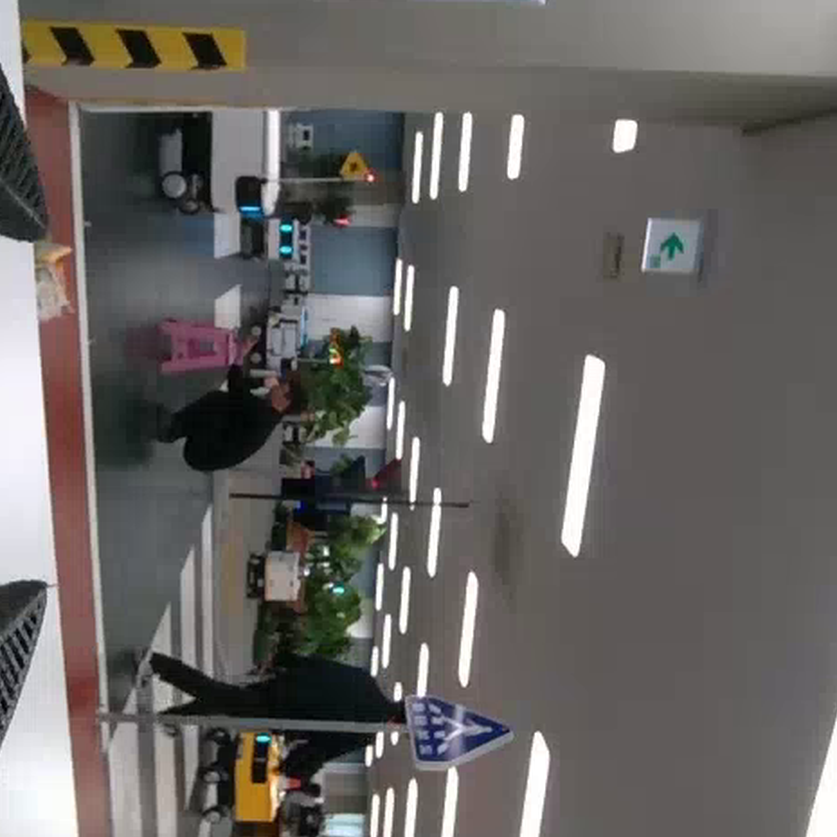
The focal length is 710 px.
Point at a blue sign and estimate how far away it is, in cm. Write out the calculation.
Location: (456, 731)
Edges: (409, 733), (510, 733)
Apparent size = 510 - 409 = 101 px
Actual size ≈ 48.3 cm
Distance = focal length · actual size / apparent size = 710 · 48.3 / 101 = 339.5 cm
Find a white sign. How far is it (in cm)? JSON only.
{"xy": [675, 247], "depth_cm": 302.1}
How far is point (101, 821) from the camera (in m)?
3.64
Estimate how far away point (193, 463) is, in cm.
473.0
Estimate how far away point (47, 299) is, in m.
2.01
